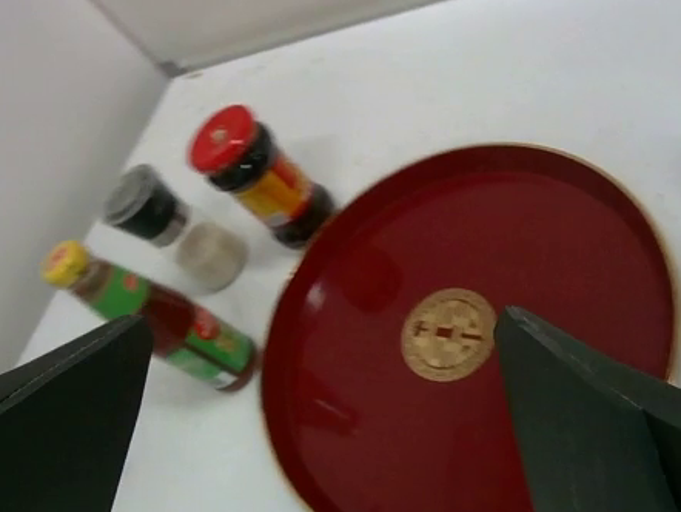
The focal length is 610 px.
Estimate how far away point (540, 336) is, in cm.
12.0
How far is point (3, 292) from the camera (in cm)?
78.8
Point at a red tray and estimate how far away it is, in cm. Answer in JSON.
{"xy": [389, 418], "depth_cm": 42.0}
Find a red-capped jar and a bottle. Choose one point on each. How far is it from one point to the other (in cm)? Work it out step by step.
Red-capped jar: at (234, 148), depth ≈ 46.6 cm
Bottle: at (145, 208), depth ≈ 51.1 cm
Difference in the image plane ≈ 9.4 cm
Depth difference = 51.1 − 46.6 = 4.5 cm
Total distance = √(difference in the image plane² + depth difference²) = √(9.4² + 4.5²) = 10.4 cm
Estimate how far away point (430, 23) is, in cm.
63.9
